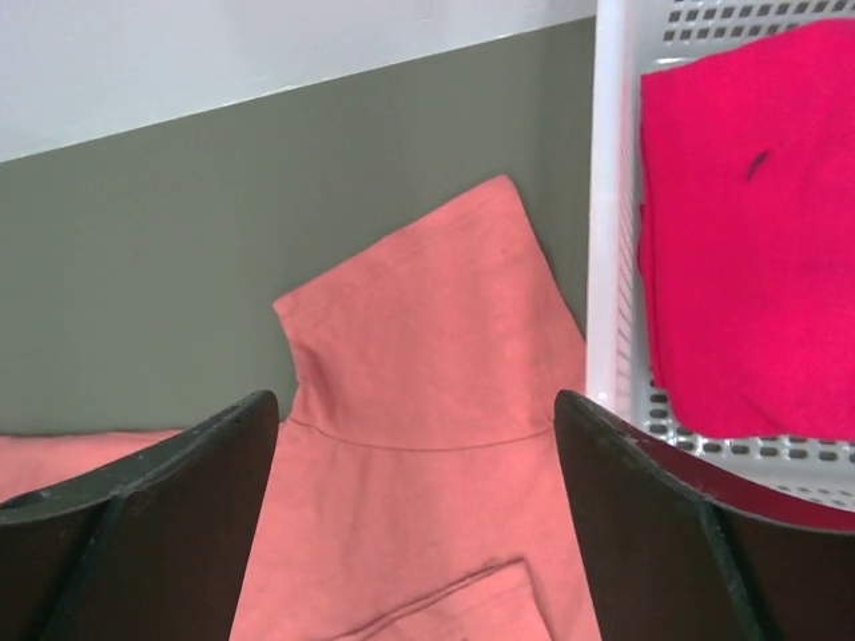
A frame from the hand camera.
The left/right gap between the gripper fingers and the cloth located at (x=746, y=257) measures 18.5 cm right.
